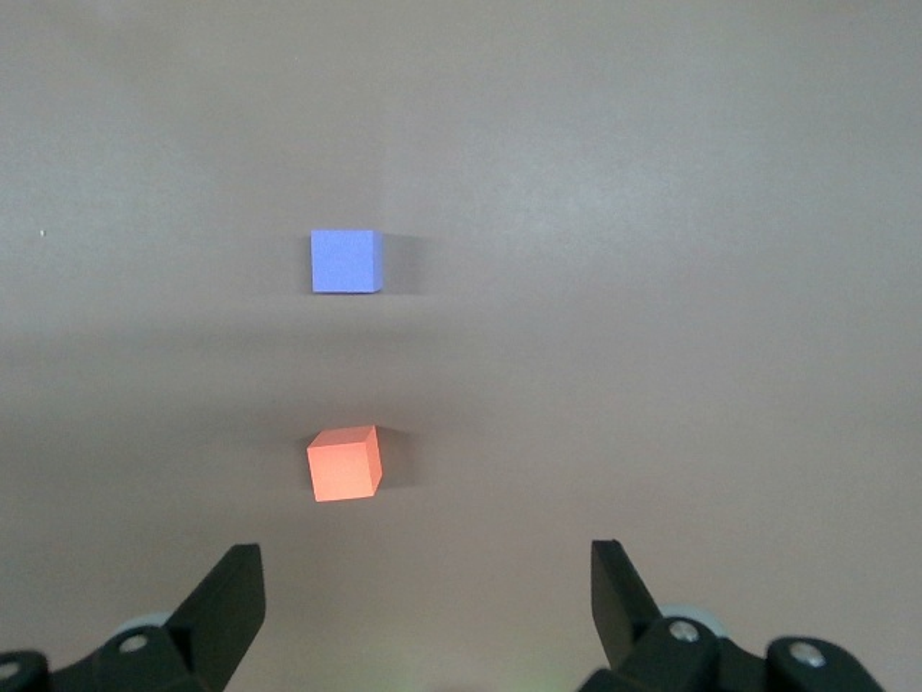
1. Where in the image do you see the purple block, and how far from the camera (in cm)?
x=346, y=261, 54.1 centimeters
